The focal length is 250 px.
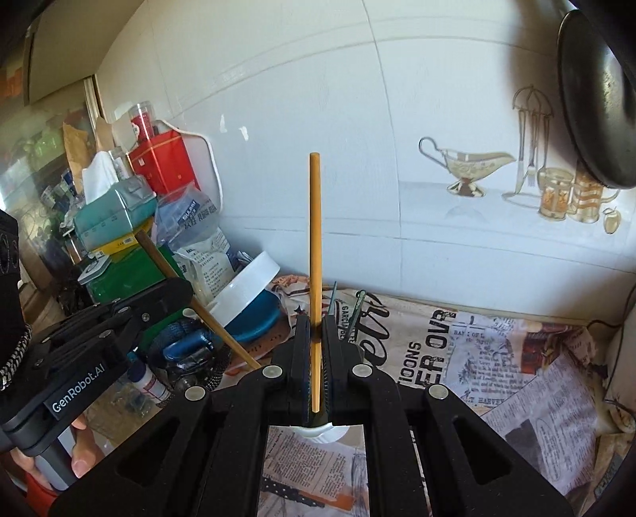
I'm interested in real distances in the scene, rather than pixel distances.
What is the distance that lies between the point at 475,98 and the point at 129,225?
1.939 feet

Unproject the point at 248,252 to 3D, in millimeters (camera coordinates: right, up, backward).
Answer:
(-149, 25, -574)

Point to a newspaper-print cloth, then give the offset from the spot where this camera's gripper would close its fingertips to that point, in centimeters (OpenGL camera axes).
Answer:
(496, 358), offset (32.8, -13.2, -18.8)

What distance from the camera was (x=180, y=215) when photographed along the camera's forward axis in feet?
1.279

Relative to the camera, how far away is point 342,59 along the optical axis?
235 millimetres

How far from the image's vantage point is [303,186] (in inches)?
15.54

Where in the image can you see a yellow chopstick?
(316, 238)

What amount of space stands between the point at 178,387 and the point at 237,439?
0.428 meters

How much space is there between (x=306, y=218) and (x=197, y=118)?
303mm

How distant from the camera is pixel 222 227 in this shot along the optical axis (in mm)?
563

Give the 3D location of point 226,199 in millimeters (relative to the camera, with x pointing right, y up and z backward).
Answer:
(-181, 137, -495)

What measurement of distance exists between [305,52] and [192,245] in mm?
357

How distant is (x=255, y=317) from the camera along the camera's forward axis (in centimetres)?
46.1

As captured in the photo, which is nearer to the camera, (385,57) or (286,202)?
(385,57)

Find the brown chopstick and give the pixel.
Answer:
(164, 265)

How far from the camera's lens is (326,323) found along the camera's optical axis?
112 millimetres

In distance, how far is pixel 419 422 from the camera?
61 millimetres

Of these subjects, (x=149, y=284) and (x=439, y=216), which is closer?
(x=439, y=216)

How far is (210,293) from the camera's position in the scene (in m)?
0.397

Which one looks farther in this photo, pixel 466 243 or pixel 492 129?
pixel 466 243
